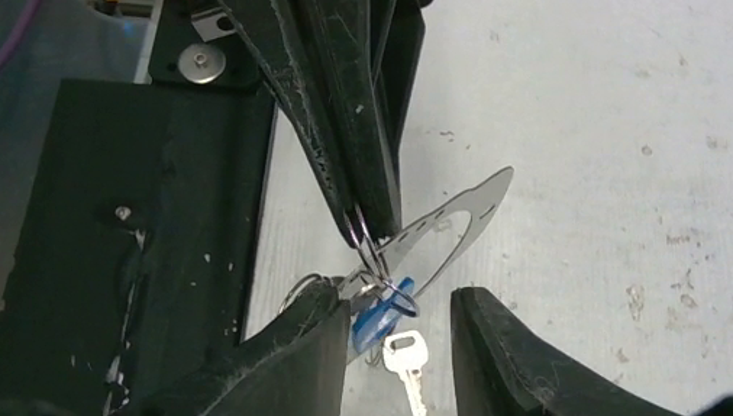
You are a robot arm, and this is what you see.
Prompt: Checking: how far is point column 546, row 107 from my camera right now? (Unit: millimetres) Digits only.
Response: 408

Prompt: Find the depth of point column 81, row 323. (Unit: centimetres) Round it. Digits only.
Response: 36

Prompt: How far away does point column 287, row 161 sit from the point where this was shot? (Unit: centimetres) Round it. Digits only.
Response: 40

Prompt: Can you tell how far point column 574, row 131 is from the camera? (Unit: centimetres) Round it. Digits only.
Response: 40

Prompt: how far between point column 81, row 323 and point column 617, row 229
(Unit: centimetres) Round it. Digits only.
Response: 32

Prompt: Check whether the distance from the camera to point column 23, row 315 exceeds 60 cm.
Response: no

